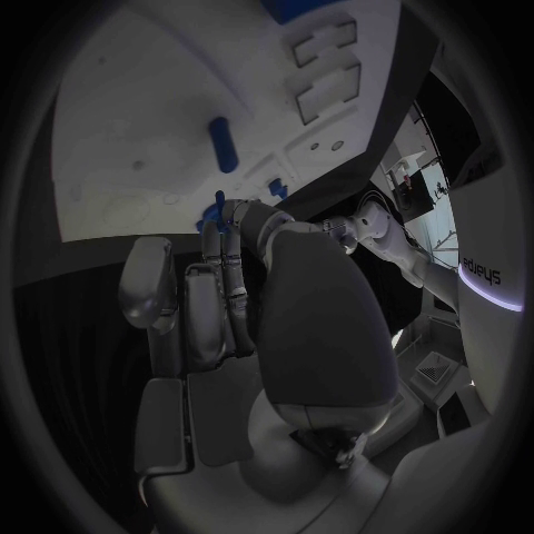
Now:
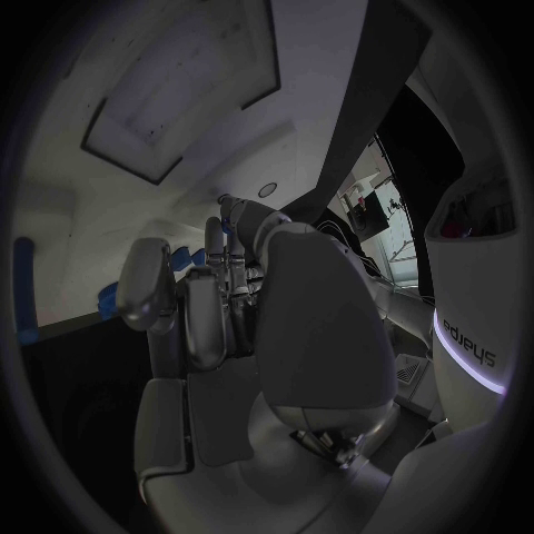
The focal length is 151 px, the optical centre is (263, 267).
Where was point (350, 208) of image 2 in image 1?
[396, 186]
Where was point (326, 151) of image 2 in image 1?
[372, 124]
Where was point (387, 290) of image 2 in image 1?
[425, 260]
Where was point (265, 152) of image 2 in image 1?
[340, 122]
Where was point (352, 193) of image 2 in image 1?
[397, 169]
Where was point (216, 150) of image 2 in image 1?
[320, 117]
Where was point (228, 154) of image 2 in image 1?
[324, 120]
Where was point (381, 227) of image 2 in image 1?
[426, 208]
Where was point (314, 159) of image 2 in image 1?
[365, 129]
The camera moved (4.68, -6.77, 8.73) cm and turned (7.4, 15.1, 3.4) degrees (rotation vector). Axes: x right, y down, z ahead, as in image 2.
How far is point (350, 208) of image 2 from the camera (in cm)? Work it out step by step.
Match in image 1: (396, 186)
Lens distortion: too large to triangulate
Depth by eye ≈ 140.2 cm
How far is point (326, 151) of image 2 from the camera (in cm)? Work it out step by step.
Match in image 1: (372, 124)
Lens distortion: too large to triangulate
Depth by eye ≈ 14.2 cm
